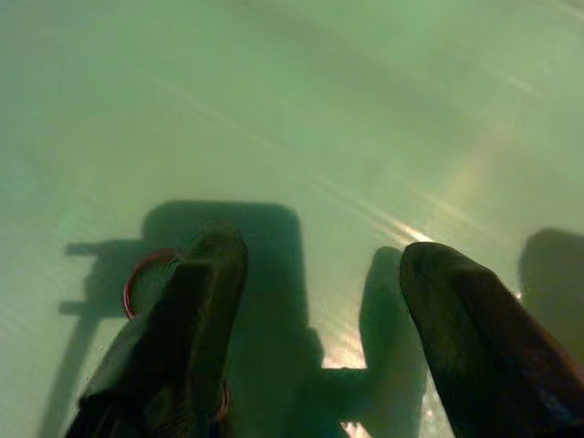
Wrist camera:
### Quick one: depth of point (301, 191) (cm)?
The z-distance from the camera to point (301, 191) is 12.5 cm.

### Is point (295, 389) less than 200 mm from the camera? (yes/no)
yes

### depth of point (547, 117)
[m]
From the lens, point (547, 117) is about 0.138 m away.

